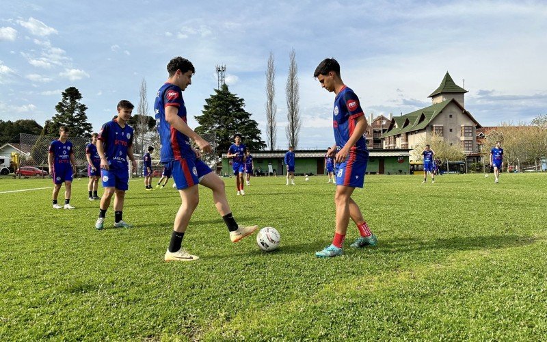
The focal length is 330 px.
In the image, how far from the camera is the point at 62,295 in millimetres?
2883

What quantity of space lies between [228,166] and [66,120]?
33754mm

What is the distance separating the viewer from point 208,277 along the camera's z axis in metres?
3.31

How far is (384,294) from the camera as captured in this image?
2762mm

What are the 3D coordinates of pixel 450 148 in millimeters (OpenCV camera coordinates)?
(33267, -4311, 62500)

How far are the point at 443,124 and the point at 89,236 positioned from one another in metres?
75.3

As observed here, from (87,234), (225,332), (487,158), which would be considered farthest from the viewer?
(487,158)

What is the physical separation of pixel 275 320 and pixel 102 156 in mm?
5047

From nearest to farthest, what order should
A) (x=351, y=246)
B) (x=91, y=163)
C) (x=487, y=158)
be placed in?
(x=351, y=246) < (x=91, y=163) < (x=487, y=158)

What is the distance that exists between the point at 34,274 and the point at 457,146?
72.9 metres

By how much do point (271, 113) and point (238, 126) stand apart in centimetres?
681

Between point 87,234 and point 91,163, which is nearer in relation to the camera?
point 87,234

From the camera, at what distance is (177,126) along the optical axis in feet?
12.6

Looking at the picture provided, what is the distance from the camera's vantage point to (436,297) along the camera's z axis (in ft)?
8.84

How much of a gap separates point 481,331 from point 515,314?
42cm

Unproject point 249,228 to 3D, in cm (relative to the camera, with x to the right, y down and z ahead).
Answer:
(-33, 80, 458)

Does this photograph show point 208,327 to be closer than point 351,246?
Yes

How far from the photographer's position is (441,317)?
236 cm

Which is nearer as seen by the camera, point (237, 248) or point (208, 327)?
point (208, 327)

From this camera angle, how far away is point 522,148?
58.8 metres

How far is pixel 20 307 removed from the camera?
8.73ft

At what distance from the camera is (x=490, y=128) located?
77.9 meters

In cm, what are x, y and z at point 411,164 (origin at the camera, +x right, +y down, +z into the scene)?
(2566, -120, 6153)
